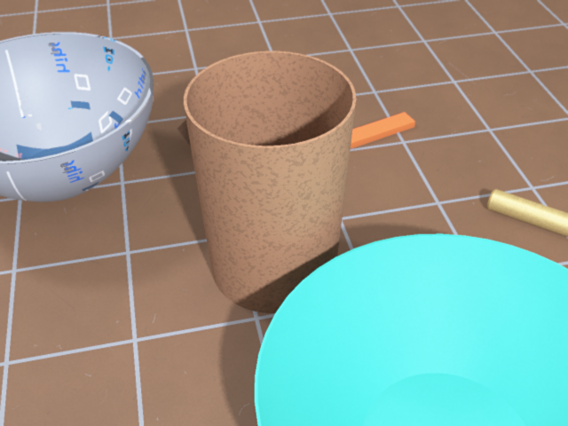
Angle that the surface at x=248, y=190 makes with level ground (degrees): 88
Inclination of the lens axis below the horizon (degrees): 43
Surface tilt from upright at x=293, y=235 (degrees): 2
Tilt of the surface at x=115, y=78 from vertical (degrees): 26
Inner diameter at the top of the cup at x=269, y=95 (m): 0.066
